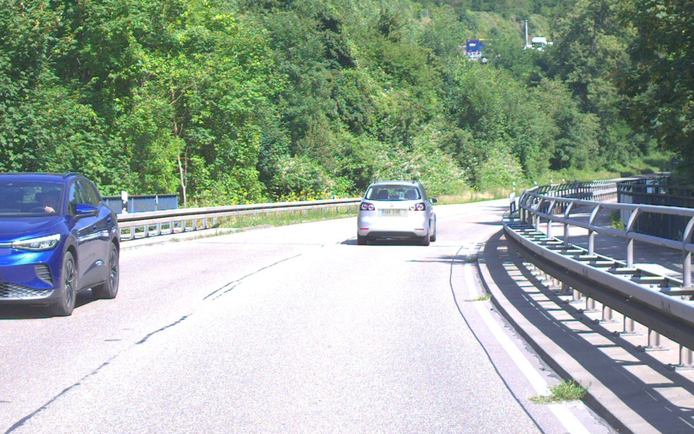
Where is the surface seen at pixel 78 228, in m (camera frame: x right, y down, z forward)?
(-3.04, 0.13, 18.20)

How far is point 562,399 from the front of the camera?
36.6 ft

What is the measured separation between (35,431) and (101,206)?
10002mm

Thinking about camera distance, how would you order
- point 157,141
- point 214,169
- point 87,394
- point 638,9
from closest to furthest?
1. point 87,394
2. point 638,9
3. point 157,141
4. point 214,169

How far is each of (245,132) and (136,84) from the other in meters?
14.5

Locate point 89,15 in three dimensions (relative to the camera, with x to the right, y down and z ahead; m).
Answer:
(-6.98, -5.44, 43.51)

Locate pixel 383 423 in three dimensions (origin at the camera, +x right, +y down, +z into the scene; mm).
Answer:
(227, 1274, 10008)

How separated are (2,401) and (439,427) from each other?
9.81ft

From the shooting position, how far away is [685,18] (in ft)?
94.8

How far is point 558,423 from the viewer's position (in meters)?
10.1

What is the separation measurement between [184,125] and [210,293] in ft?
102

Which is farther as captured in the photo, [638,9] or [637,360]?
[638,9]

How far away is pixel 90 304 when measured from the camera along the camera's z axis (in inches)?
733

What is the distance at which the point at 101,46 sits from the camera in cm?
4361

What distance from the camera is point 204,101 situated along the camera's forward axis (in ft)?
187

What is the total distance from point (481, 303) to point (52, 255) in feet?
16.9

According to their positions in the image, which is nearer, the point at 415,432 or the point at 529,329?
the point at 415,432

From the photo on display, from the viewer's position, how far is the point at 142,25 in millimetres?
42181

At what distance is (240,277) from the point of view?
23796 millimetres

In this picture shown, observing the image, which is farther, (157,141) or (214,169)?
(214,169)

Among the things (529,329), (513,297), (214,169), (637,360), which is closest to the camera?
(637,360)

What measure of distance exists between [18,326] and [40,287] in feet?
7.10

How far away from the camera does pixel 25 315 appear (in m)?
17.1
